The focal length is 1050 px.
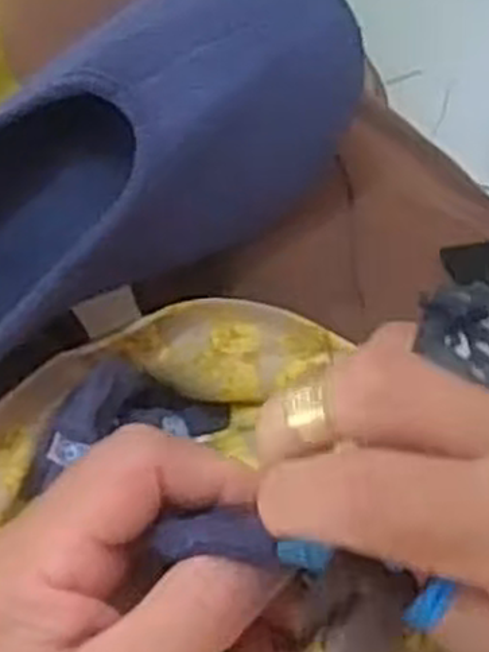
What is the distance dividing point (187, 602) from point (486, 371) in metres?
0.086

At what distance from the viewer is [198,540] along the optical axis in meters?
0.253

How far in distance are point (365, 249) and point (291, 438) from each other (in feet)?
0.579

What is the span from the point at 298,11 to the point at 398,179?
8.7 cm

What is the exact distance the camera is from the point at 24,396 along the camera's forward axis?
426mm

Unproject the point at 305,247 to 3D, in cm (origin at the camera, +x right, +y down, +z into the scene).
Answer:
(2.4, -3.1, 40.7)

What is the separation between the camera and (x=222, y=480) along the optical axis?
0.265 m

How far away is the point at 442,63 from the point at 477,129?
0.065 metres

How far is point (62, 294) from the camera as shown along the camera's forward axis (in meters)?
0.377

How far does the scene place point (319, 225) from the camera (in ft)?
1.340

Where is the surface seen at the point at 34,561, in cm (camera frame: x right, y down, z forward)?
(-4.8, 5.4, 24.2)

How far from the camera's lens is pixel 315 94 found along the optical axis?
0.371 metres

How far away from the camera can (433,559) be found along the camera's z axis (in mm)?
218

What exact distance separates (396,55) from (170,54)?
577mm

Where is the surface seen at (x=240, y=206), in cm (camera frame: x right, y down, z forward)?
(-0.2, -4.4, 38.6)

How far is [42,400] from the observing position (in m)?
0.429

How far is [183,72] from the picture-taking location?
1.210ft
